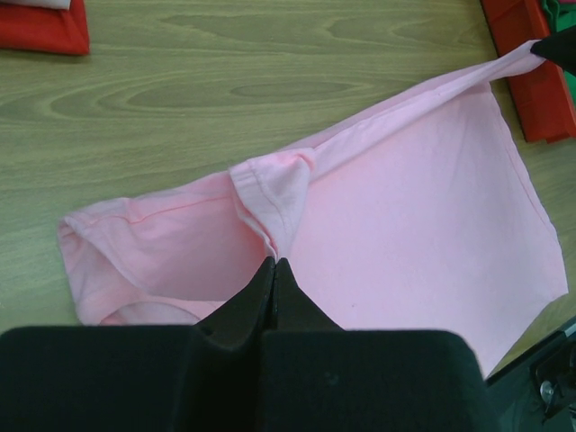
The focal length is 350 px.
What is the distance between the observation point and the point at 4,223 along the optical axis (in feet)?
0.815

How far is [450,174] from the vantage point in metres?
0.468

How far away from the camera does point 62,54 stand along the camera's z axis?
0.924 ft

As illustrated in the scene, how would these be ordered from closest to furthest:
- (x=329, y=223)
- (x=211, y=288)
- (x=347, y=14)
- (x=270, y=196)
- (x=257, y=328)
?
(x=257, y=328) → (x=270, y=196) → (x=211, y=288) → (x=329, y=223) → (x=347, y=14)

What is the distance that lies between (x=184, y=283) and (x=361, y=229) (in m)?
0.196

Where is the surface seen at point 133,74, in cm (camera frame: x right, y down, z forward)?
(-13.7, -12.8, 30.5)

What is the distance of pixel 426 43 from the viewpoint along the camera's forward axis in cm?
49.0

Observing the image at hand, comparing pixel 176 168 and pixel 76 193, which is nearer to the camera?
pixel 76 193

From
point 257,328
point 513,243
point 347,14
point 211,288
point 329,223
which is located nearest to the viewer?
point 257,328

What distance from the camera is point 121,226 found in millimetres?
274

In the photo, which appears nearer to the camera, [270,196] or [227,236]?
[270,196]

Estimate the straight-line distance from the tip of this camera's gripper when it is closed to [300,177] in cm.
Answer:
15.8

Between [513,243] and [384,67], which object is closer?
[384,67]

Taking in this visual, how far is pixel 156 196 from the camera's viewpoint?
29.4 centimetres

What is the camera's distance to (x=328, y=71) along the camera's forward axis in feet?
1.323

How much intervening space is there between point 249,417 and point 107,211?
252 millimetres

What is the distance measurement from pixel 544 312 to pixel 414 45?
43.2cm

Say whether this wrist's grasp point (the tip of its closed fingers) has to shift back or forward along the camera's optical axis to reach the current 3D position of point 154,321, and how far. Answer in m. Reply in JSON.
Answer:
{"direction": "forward", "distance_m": 0.129}

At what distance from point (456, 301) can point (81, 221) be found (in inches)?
16.42

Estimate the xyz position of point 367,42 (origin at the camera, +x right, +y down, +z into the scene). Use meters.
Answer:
(0.097, -0.223, 0.439)

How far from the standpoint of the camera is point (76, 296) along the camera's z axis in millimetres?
259

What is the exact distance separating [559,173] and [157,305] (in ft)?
2.184

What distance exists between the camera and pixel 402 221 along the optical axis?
417mm

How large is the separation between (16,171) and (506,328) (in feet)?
1.870

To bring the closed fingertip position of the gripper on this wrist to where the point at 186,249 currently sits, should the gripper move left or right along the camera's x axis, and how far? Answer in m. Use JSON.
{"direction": "left", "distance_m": 0.081}

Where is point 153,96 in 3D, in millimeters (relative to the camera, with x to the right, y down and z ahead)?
(-121, -109, 310)

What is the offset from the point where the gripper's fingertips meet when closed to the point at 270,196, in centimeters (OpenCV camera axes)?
(-0.9, -3.7, 11.9)
